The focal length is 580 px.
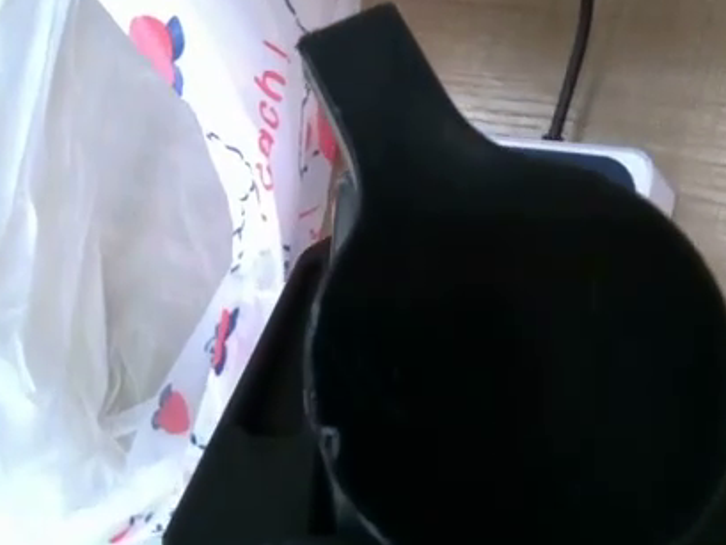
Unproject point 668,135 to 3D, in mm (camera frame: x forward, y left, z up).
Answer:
(216, -115, 52)

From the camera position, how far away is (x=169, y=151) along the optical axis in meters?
0.357

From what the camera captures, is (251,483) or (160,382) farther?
(160,382)

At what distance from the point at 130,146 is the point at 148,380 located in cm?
14.3

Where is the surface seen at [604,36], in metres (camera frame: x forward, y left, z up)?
(0.230, -0.096, 0.094)

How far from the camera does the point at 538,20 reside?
0.245 meters

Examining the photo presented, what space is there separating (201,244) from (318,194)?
104 millimetres

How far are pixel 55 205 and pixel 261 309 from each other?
0.599 ft

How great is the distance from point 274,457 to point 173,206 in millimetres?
302

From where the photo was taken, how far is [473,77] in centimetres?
25.9

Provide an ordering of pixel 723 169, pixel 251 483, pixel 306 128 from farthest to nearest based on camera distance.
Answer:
pixel 306 128 → pixel 723 169 → pixel 251 483

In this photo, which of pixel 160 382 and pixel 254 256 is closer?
pixel 254 256

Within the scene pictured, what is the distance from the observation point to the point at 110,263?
37.4 cm

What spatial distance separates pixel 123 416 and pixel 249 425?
307mm

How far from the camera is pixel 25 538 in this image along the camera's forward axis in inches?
12.00

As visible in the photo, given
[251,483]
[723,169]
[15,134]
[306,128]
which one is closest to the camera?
[251,483]

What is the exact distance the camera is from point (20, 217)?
33.1cm

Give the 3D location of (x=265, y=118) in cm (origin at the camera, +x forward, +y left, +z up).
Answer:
(21.8, 3.6, 5.7)

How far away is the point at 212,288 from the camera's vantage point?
33.1 cm

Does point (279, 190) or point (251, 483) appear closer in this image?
point (251, 483)

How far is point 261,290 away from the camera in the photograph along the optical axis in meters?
0.244

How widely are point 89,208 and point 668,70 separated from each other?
0.322m

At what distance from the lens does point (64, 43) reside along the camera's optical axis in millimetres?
321
